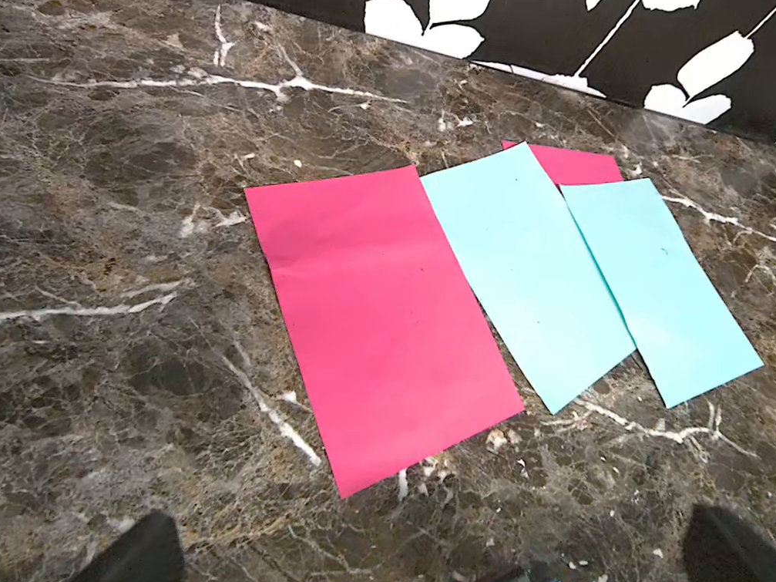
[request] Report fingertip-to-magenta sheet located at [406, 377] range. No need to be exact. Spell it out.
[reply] Twenty-six centimetres
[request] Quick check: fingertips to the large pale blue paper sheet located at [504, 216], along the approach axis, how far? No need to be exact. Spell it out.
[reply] Thirty-seven centimetres
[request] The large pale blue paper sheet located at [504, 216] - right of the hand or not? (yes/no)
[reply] Yes
